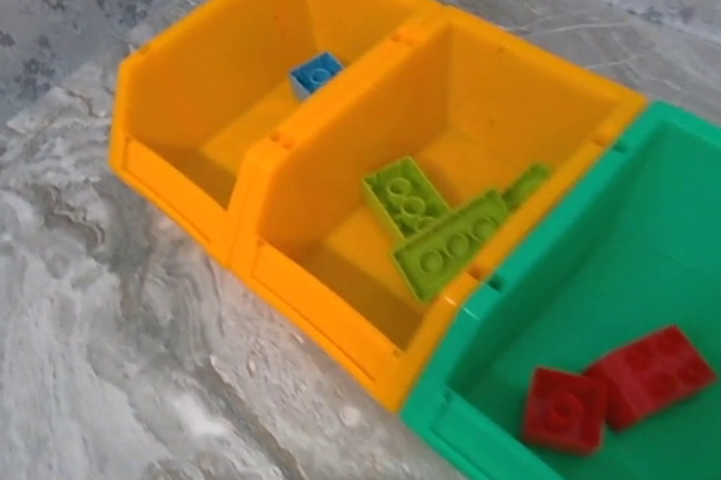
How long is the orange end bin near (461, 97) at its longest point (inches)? 7.2
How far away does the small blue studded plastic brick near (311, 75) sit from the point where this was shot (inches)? 15.0
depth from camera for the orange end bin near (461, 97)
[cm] 34.1
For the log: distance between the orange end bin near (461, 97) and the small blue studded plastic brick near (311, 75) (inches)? 4.0
